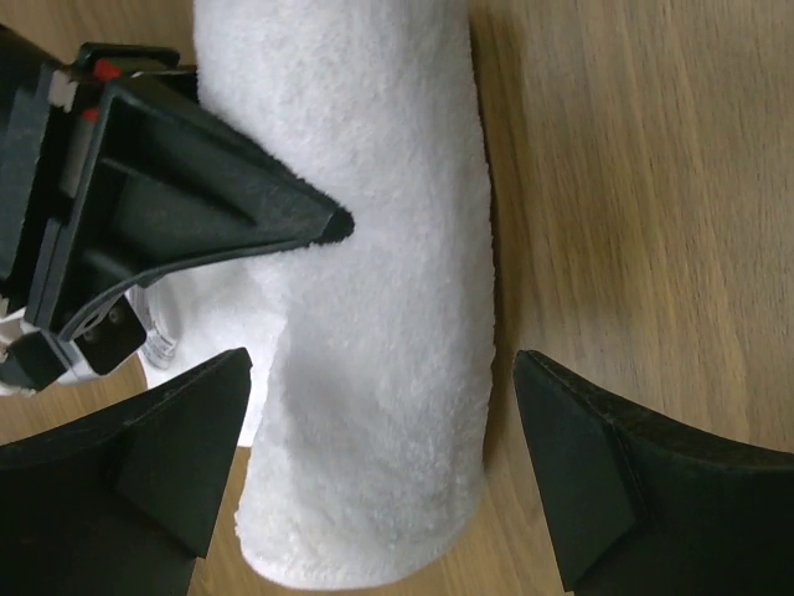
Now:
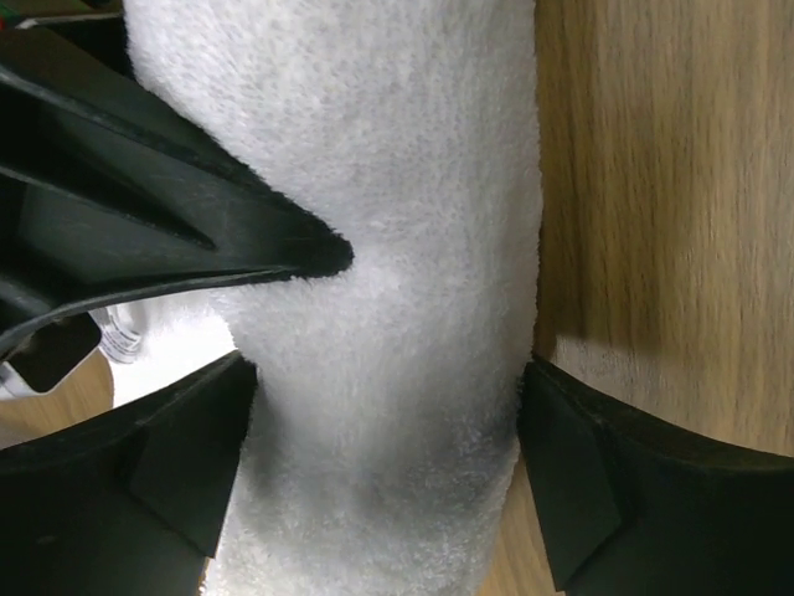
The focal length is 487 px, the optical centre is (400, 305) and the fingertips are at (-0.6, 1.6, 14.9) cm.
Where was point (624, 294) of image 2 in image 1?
[565, 261]
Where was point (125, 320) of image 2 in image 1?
[163, 328]
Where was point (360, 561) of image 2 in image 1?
[364, 459]
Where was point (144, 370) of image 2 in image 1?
[175, 369]
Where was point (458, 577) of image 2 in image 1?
[444, 489]
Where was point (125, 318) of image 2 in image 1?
[163, 326]
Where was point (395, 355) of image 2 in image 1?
[385, 286]
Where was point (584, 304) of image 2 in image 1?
[536, 273]
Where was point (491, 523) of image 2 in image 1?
[471, 448]
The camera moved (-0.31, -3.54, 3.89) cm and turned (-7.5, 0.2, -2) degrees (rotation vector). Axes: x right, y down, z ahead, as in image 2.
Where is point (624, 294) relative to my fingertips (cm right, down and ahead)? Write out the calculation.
Match in image 1: (565, 261)
Lens distortion: small
Without the rotation = (565, 261) rotated by (7.5, -0.2, 2) degrees = (569, 202)
Parallax in y = 202 - 294 = -92 px
Pixels from centre = 202 - 305 = -103 px
Depth = (focal length * move down - pixels from centre * move ahead) / parallax = (487 * (-3.54) - (-103) * 3.89) / (-92) = (-1723.98 - (-400.67)) / (-92) = -1323.31 / (-92) = 14.4 cm
Right of the camera = (x - centre x) * depth / focal length = (624 - 400) * 14.4 / 487 = 6.6 cm
Down from the camera = (y - centre y) * depth / focal length = (294 - 305) * 14.4 / 487 = -0.3 cm
Offset = (right, down, depth) - fingertips = (6.6, -0.3, 14.4) - (-0.6, 1.6, 14.9) = (7.2, -1.9, -0.5) cm
Between the fingers? no
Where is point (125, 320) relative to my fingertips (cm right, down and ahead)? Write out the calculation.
Match in image 1: (163, 328)
Lens distortion: small
Without the rotation = (163, 328) rotated by (7.5, -0.2, 2) degrees = (161, 256)
Parallax in y = 256 - 320 = -64 px
Pixels from centre = 256 - 305 = -49 px
Depth = (focal length * move down - pixels from centre * move ahead) / parallax = (487 * (-3.54) - (-49) * 3.89) / (-64) = (-1723.98 - (-190.61)) / (-64) = -1533.37 / (-64) = 24.0 cm
Right of the camera = (x - centre x) * depth / focal length = (125 - 400) * 24.0 / 487 = -13.6 cm
Down from the camera = (y - centre y) * depth / focal length = (320 - 305) * 24.0 / 487 = 0.7 cm
Offset = (right, down, depth) - fingertips = (-13.6, 0.7, 24.0) - (-0.6, 1.6, 14.9) = (-13.0, -0.9, 9.1) cm
Between the fingers? no
